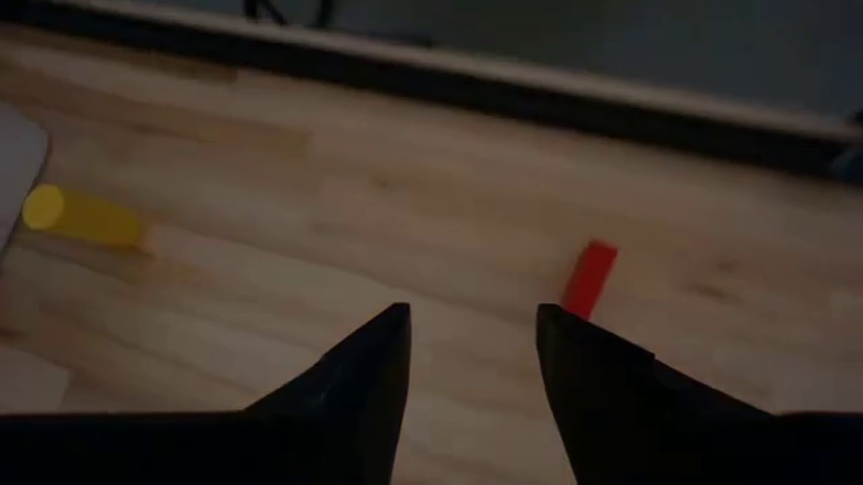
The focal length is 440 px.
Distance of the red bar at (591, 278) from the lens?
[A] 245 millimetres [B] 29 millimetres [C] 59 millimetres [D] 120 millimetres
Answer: A
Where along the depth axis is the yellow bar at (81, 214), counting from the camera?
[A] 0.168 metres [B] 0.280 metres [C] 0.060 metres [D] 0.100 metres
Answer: B
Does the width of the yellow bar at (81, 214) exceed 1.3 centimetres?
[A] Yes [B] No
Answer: A
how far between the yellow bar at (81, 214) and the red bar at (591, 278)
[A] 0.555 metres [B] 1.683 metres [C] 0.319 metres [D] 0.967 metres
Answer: C
